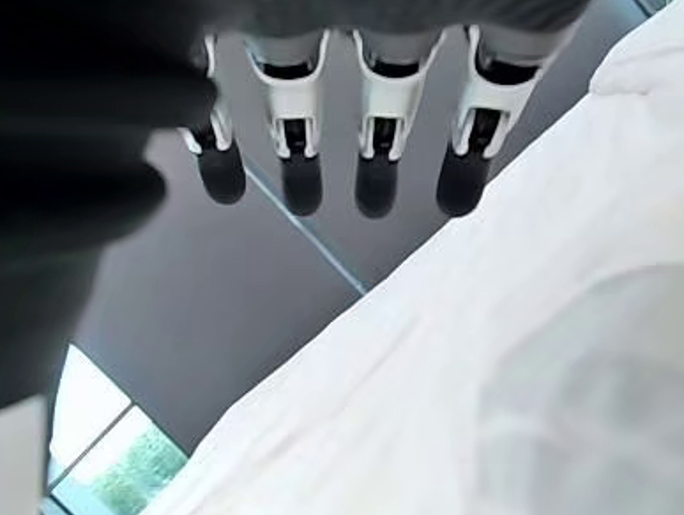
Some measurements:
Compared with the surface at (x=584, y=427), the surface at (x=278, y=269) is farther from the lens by 35.2 inches.
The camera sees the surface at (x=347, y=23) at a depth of 3.3 inches.
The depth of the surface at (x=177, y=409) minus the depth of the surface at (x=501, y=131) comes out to 35.8 inches.
